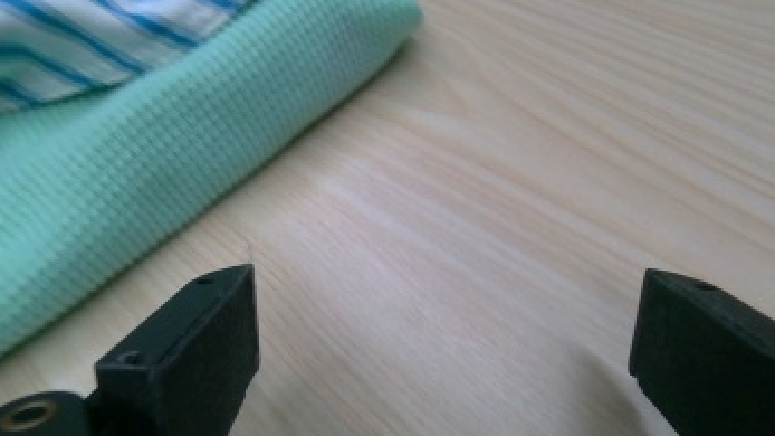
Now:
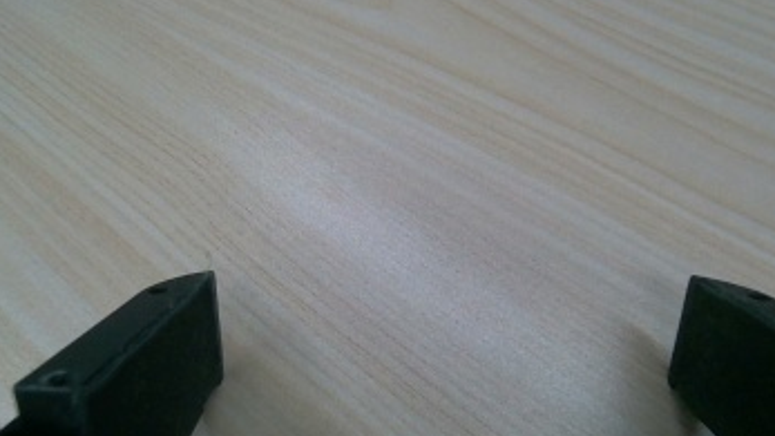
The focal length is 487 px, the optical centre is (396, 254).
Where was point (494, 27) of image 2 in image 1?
[572, 141]
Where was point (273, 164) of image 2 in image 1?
[351, 283]
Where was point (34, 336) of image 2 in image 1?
out of view
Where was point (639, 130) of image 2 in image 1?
[730, 262]
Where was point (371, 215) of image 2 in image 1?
[452, 347]
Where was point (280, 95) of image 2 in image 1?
[358, 207]
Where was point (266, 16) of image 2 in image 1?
[344, 122]
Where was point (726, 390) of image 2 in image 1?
on the gripper
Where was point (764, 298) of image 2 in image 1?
on the gripper
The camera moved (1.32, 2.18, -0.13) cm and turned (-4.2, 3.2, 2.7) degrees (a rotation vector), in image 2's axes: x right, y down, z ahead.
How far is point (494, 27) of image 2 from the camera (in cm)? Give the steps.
Same point in image 1: (572, 141)
Lens distortion: small
Corrected for the turn = (572, 141) rotated by (4.2, -3.2, -2.7) degrees = (539, 97)
Shift in y = 97 - 27 = 70 px
Pixels from centre = 97 - 254 = -157 px
Depth = (focal length * move down - pixels from centre * move ahead) / shift = (487 * 2.18 - (-157) * (-0.13)) / 70 = (1061.66 - 20.41) / 70 = 1041.25 / 70 = 14.9 cm
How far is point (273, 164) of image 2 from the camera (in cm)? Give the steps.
Same point in image 1: (351, 283)
Lens distortion: small
Corrected for the turn = (351, 283) rotated by (4.2, -3.2, -2.7) degrees = (324, 250)
Shift in y = 250 - 164 = 86 px
Pixels from centre = 250 - 254 = -4 px
Depth = (focal length * move down - pixels from centre * move ahead) / shift = (487 * 2.18 - (-4) * (-0.13)) / 86 = (1061.66 - 0.52) / 86 = 1061.14 / 86 = 12.3 cm
